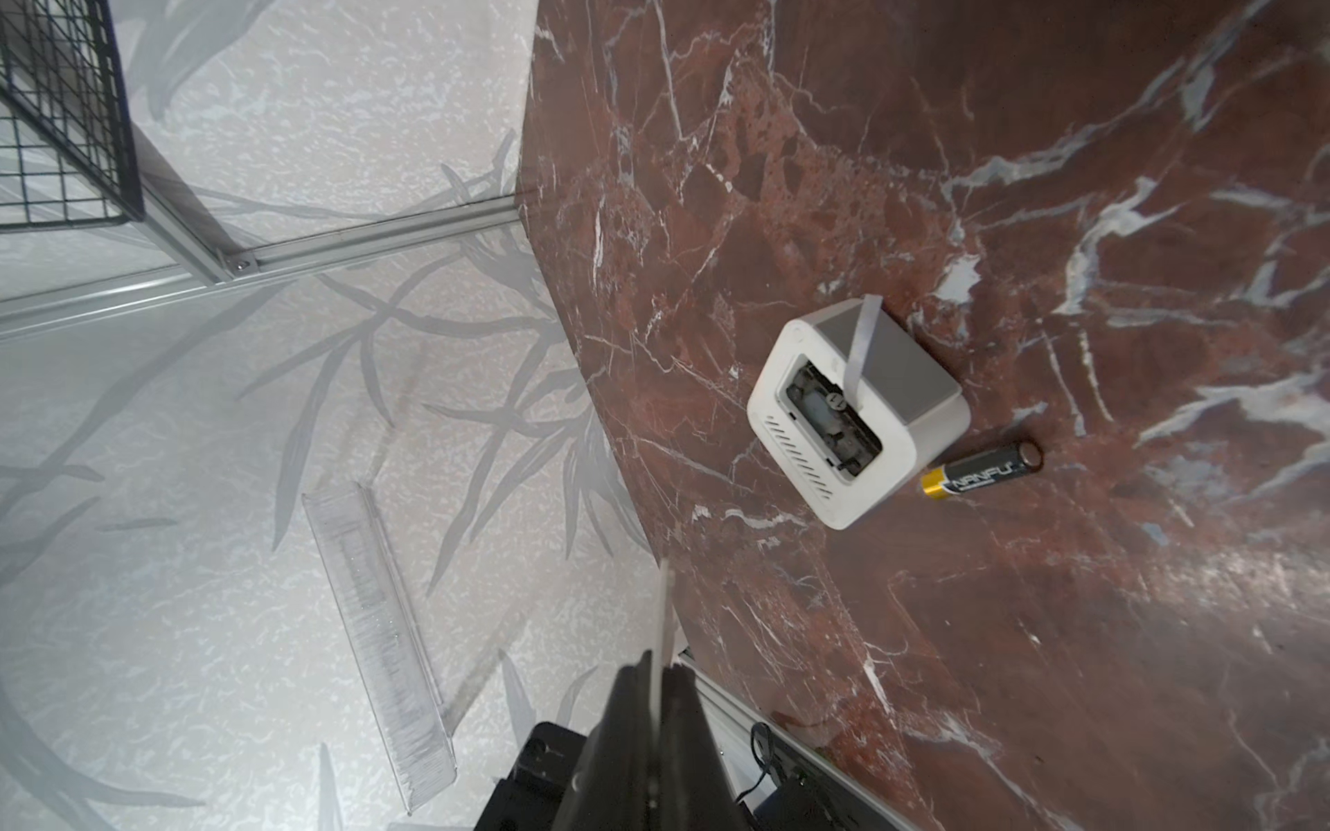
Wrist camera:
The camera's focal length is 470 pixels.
(1) Quick check: width of the white alarm?
Solution: My estimate is 9 cm.
(2) What's the range from the camera to the marble seen at (1050, 650)?
Solution: 21 cm from the camera.
(3) How far is the white alarm seen at (856, 408) away from the marble seen at (1050, 650)?
Solution: I'd say 14 cm.
(4) Camera-to-white alarm range?
Solution: Looks like 21 cm.
(5) How far does the battery lie from the point of view of this shot?
Solution: Somewhere near 18 cm.
